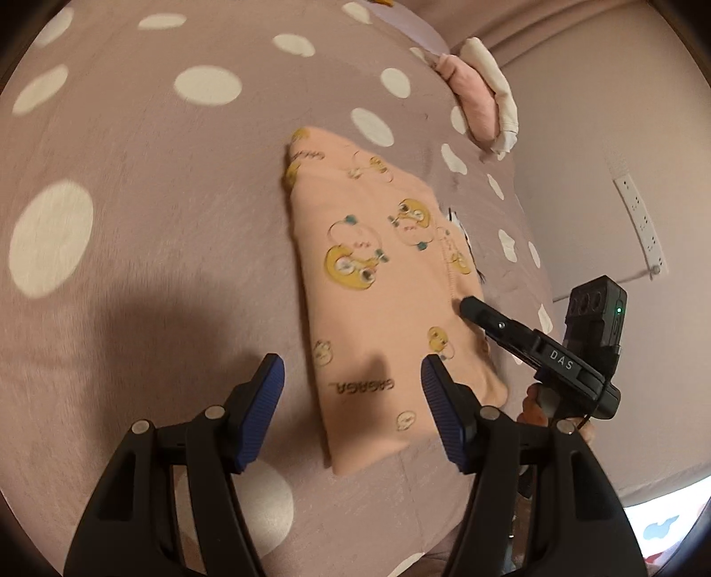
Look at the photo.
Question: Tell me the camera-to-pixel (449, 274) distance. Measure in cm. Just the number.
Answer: 21.9

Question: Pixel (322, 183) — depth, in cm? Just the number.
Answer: 17.7

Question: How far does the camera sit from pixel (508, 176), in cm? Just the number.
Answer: 64.6

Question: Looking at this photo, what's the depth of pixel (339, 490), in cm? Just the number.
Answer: 13.2

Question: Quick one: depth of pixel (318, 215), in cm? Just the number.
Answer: 16.6

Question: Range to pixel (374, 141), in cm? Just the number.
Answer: 28.1

